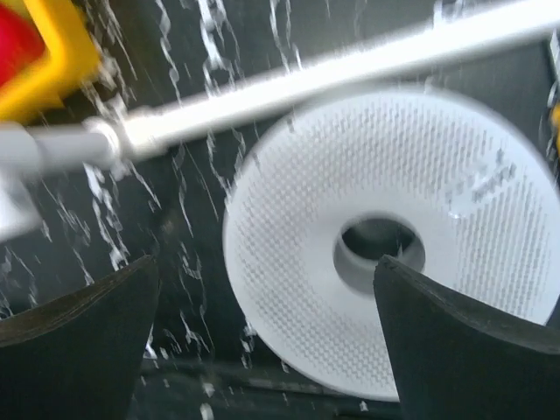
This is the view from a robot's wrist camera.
> What's the z-distance of the surface at x=536, y=137 from the camera? Spell it out.
Twenty-five centimetres
> how far away is the surface at x=198, y=45 from the camera in this shot
Spell it out.
Twenty-nine centimetres
> Figure out whether the surface at x=49, y=357 or the surface at x=553, y=158 is nearer the camera.
The surface at x=49, y=357
> How far back from the lens is the surface at x=531, y=131? Spell it out.
Twenty-five centimetres
> How far does the camera sit from the surface at x=438, y=22? Spell it out.
Twenty-five centimetres
> Find the distance between the surface at x=199, y=63 and the camera. Spell it out.
Thirty centimetres
